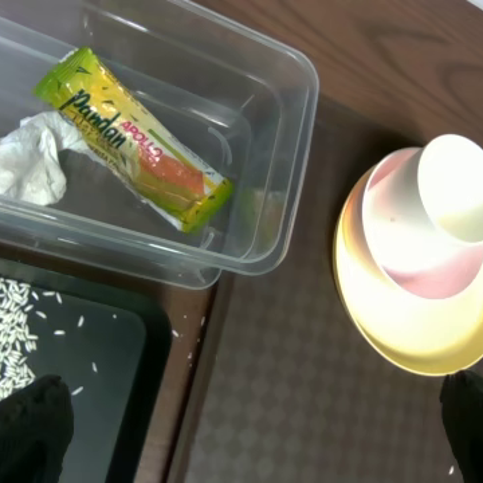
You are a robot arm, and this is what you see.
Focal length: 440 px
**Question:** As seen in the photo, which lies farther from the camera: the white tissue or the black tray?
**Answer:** the black tray

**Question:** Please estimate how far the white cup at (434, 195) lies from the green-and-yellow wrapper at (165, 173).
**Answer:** 183 millimetres

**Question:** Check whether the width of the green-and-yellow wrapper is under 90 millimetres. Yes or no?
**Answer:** yes

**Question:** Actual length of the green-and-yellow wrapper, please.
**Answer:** 133 millimetres

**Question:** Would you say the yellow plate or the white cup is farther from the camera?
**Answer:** the yellow plate

